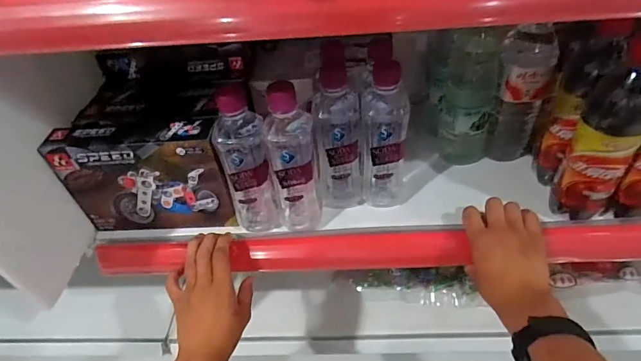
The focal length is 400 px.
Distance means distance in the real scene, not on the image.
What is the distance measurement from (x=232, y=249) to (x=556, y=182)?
0.416 meters

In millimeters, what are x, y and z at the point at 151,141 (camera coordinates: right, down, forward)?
(-190, -44, 453)

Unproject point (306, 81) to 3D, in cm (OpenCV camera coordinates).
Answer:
(-1.9, -13.3, 54.4)

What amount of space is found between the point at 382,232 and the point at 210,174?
0.238 m

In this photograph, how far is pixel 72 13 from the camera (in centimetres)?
38.7

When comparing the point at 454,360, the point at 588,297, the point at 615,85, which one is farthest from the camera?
the point at 454,360

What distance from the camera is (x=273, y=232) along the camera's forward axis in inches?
21.45

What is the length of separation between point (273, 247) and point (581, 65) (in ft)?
1.392

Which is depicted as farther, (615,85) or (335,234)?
(335,234)

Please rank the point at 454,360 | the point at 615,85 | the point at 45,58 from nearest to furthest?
1. the point at 615,85
2. the point at 45,58
3. the point at 454,360

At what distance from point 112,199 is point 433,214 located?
16.55 inches

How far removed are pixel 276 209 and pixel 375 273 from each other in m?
0.352

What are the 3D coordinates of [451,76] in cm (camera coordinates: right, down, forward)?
(17.3, -13.7, 53.1)

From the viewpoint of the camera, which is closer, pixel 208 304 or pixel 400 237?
pixel 208 304

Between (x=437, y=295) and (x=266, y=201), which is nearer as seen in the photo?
(x=266, y=201)

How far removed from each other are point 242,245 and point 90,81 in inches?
11.67

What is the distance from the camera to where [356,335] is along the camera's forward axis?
0.735 meters

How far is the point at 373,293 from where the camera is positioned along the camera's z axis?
77.5cm

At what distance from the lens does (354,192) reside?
54.1 centimetres

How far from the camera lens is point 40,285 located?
0.457 m

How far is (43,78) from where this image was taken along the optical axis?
1.534 feet

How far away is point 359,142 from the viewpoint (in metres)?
0.506

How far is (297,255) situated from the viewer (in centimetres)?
54.9
